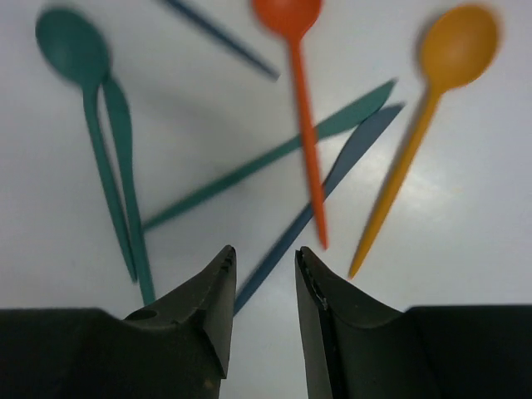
Measured against the claw, the red-orange spoon at (288, 17) lies right.
The sideways correction needed to align the end effector with the teal handle at (89, 93) is 0.111 metres to the left.
The forward distance from the fingertips along the approach axis to the red-orange spoon at (288, 17) is 0.124 metres.
